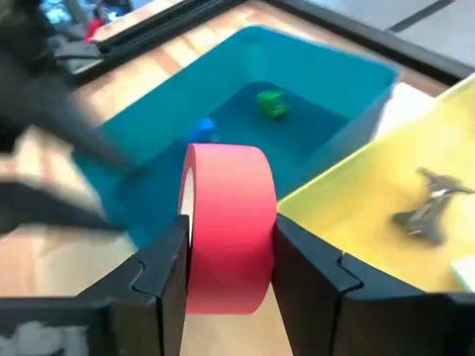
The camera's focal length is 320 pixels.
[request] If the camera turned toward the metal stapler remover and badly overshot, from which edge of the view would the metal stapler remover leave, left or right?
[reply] left
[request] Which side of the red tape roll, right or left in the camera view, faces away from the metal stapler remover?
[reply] left
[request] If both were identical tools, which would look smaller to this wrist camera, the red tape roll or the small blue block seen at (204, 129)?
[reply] the small blue block
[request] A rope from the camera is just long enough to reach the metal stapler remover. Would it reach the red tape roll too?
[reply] yes
